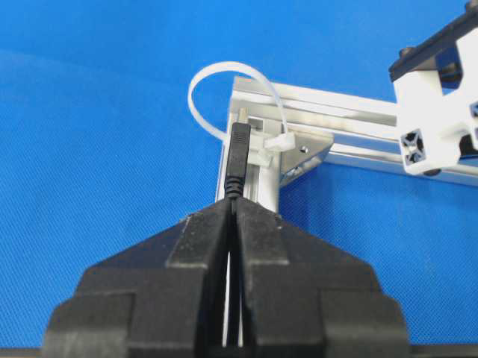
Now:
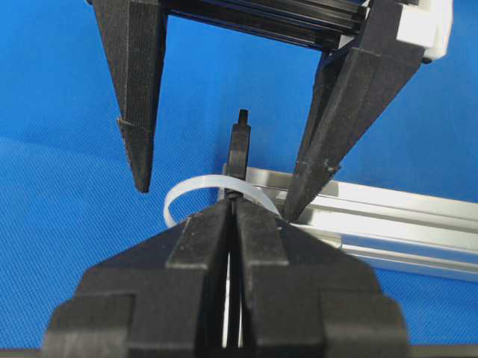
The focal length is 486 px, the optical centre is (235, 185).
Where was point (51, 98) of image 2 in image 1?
[84, 29]
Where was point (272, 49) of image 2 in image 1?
out of view
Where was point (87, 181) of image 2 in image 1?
[118, 96]
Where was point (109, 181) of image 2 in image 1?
[137, 96]
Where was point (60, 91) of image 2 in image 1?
[92, 24]
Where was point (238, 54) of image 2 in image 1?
out of view
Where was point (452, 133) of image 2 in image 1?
hidden
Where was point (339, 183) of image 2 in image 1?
[330, 94]
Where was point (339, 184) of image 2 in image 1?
[330, 95]
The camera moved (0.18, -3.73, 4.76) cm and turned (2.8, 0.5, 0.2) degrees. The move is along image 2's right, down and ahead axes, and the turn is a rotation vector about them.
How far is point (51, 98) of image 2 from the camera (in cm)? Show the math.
Match in image 1: (84, 29)
Lens distortion: small
With the camera's turn undone = (84, 29) rotated by (-2.8, -0.5, -0.2) degrees = (81, 55)
Shift in y = 55 - 98 = -43 px
Pixels from centre = 55 - 185 = -130 px
Depth = (focal length · move down - pixels from centre · move ahead) / shift = (486 · (-3.73) - (-130) · 4.76) / (-43) = (-1812.78 - (-618.8)) / (-43) = -1193.98 / (-43) = 27.8 cm
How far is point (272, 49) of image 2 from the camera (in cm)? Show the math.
Match in image 1: out of view, so can't triangulate
Estimated depth ≈ 32.9 cm
